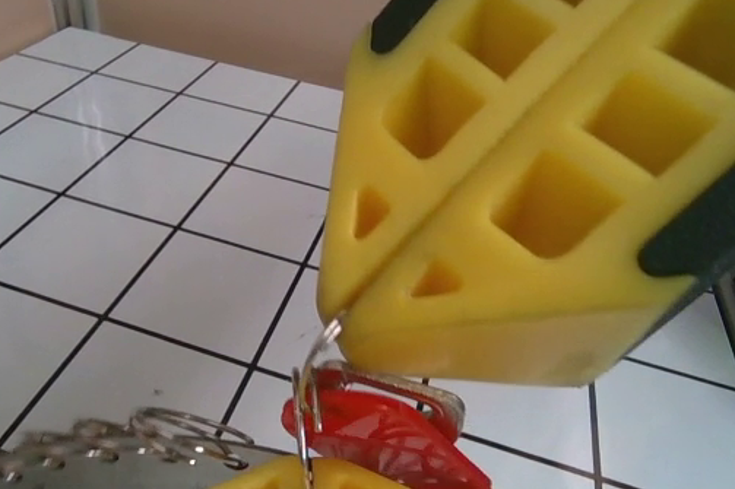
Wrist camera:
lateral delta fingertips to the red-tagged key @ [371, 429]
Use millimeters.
Roughly 10 mm right.

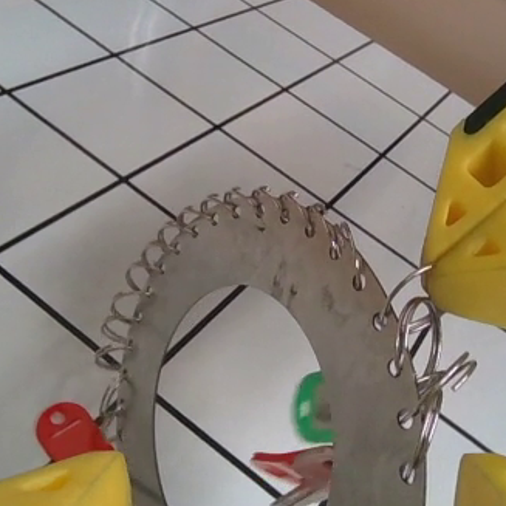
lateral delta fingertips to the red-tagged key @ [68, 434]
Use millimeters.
Roughly 91 mm left.

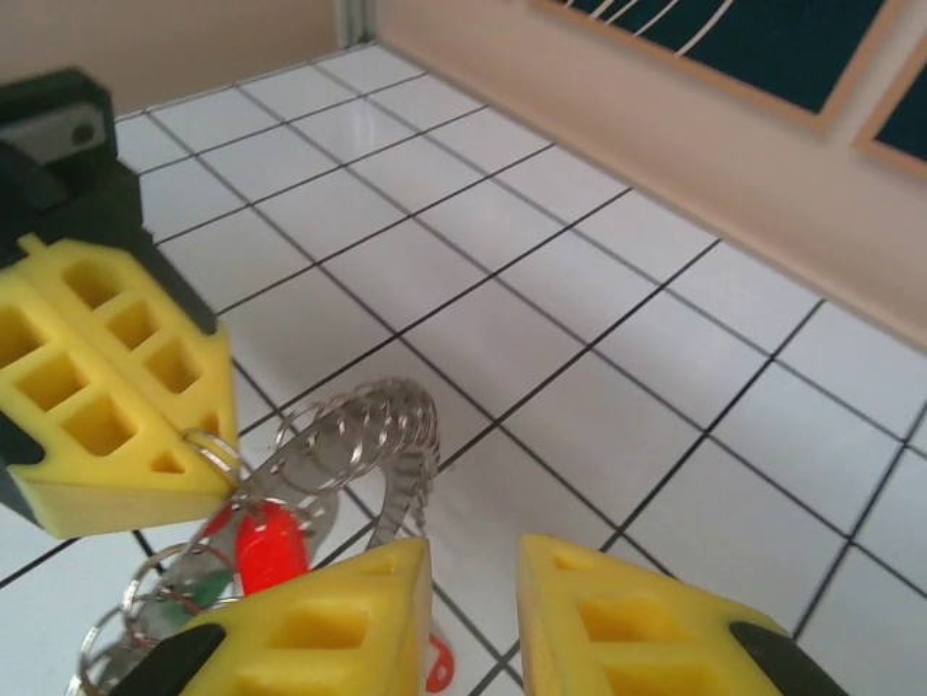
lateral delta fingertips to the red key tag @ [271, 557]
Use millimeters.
Roughly 44 mm left.

